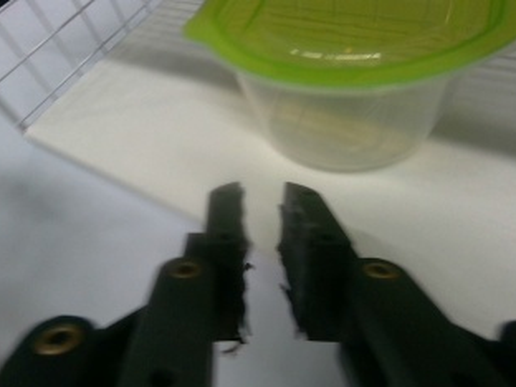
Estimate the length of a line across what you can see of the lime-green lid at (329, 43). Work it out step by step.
True span ≈ 8.7 cm
Opposite edges: (205, 43), (506, 43)
Span in pixels = 506 - 205 = 301 px
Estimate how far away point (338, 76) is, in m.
0.101
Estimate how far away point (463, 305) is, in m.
0.117
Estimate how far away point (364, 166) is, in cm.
15.3
